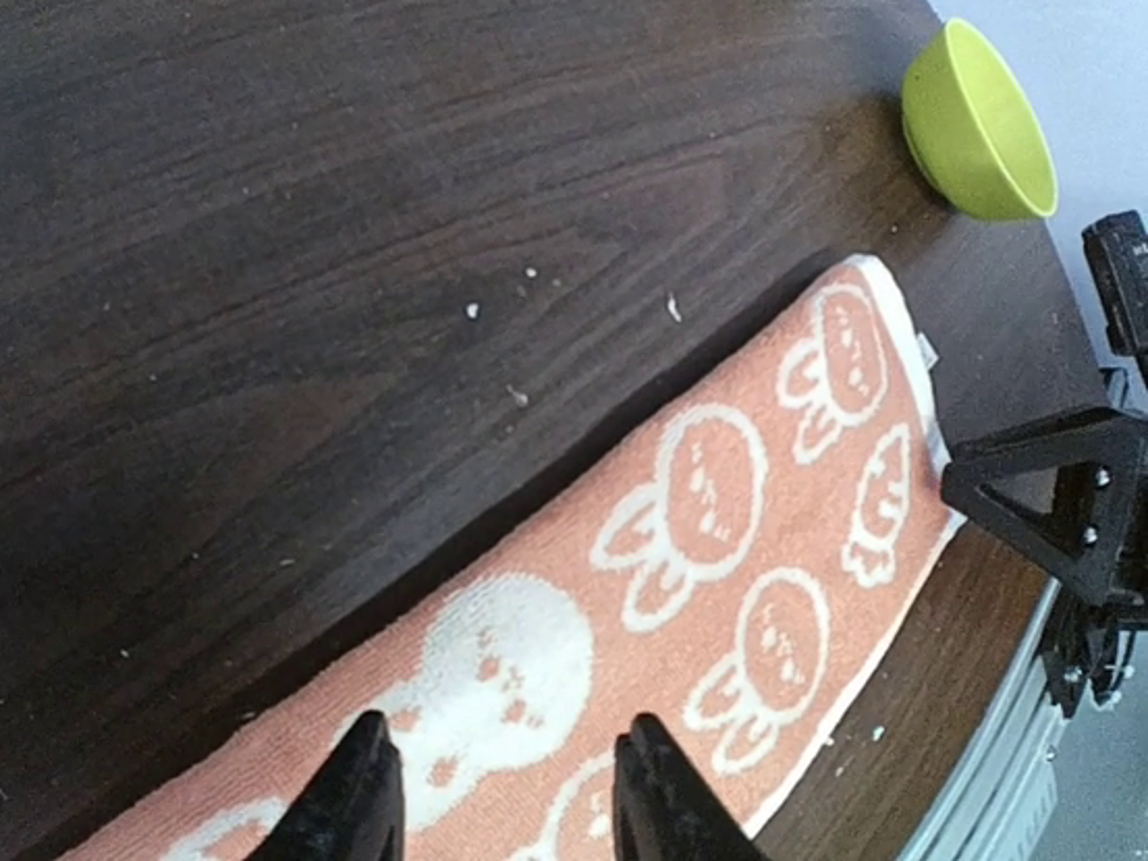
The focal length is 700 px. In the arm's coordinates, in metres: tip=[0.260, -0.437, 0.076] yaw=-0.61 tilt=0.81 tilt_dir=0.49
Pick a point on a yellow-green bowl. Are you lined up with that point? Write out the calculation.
Yellow-green bowl: pixel (970, 123)
Going straight down, the gripper lands at: (401, 689)
Error right in the picture ≈ 0.234 m
Error up in the picture ≈ 0.208 m
Picture right, in the arm's axes = (cos(yaw), sin(yaw)) = (cos(-0.61), sin(-0.61)) = (0.820, -0.573)
Picture up, in the arm's axes = (-sin(yaw), cos(yaw)) = (0.573, 0.820)
Move = error right × picture right + error up × picture up = 0.234 × (0.820, -0.573) + 0.208 × (0.573, 0.820) = (0.311, 0.036) m
Goal = tip + move = (0.260, -0.437) + (0.311, 0.036) = (0.571, -0.401) m
Length of the move = √(0.311² + 0.036²) = 0.313 m
Lined up (within 0.02 m)? 0.313 ≥ 0.02, so no
